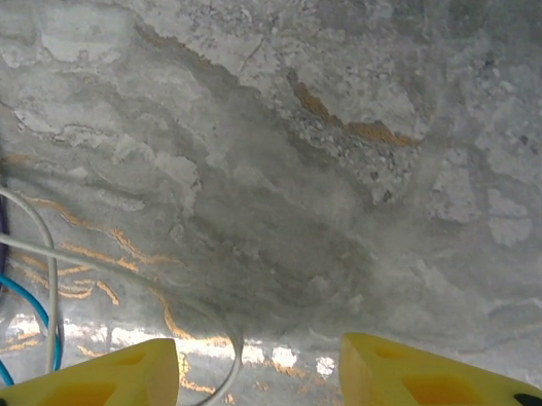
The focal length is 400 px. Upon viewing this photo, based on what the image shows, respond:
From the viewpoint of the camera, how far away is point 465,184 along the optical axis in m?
0.111

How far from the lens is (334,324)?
116 mm

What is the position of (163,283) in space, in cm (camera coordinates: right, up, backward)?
(-3.1, -2.3, -11.3)

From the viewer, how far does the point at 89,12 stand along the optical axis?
0.334 ft

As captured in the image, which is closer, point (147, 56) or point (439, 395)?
point (439, 395)

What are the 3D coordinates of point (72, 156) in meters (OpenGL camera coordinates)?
(-0.054, 0.013, -0.107)

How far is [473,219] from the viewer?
11.2cm

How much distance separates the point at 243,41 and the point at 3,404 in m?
0.092

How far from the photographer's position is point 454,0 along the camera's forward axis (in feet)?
0.339

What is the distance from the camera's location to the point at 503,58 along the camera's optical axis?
0.106m

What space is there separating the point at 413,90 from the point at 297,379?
3.46 inches

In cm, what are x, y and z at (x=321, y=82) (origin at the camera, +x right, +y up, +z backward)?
(1.3, 3.2, -10.6)

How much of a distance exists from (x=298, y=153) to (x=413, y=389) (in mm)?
62

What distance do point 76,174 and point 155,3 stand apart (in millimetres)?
50

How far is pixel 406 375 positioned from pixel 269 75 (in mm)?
76

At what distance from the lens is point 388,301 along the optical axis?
0.116 m

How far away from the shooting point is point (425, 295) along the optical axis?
115mm

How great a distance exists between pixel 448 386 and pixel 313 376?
0.054 meters

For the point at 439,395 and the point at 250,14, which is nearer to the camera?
the point at 439,395

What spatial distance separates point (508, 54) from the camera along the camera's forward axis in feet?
0.347

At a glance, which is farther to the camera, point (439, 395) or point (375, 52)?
point (375, 52)
